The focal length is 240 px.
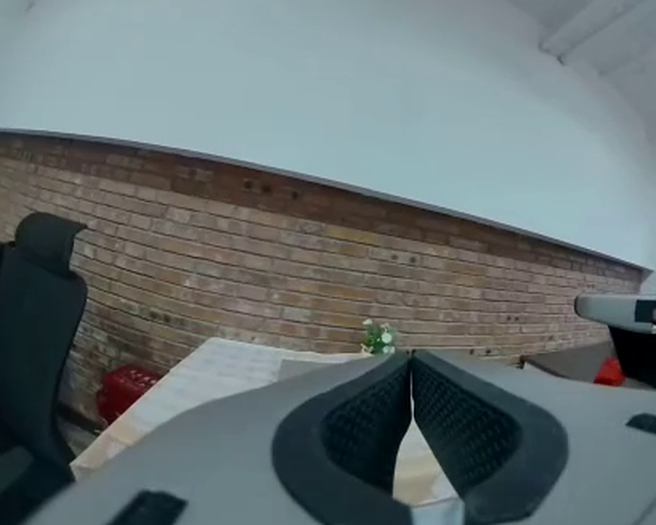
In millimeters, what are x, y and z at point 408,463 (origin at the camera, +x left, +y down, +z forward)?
(-150, 471, 464)

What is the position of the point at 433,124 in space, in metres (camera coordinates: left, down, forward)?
(-0.411, -0.578, 0.841)

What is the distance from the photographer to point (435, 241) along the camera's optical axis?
1010 mm

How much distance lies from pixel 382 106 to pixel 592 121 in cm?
168.6

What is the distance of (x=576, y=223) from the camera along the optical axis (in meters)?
0.902

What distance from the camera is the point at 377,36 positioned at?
2.657 ft

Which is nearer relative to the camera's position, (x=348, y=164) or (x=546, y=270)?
(x=348, y=164)

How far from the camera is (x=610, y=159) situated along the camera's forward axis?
0.898 m

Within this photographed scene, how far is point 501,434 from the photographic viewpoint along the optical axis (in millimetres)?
51

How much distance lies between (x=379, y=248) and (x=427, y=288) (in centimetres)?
28.8

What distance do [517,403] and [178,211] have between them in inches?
45.65

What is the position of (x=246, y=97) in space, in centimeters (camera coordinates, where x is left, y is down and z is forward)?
(33.8, -59.4, 81.2)

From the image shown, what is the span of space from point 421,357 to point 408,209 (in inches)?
39.02

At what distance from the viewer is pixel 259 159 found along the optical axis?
829 mm

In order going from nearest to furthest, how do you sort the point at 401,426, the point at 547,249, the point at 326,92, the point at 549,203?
the point at 401,426
the point at 326,92
the point at 549,203
the point at 547,249

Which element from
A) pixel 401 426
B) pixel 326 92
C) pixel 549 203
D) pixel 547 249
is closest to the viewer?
pixel 401 426

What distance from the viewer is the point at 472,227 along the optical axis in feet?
3.322

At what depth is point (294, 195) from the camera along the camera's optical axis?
98.2 centimetres

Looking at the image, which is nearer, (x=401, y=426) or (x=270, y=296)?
(x=401, y=426)

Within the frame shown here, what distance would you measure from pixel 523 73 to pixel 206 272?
1.935m

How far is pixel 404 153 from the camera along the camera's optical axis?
84.4cm

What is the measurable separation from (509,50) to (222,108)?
1.564m

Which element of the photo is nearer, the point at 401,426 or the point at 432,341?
the point at 401,426
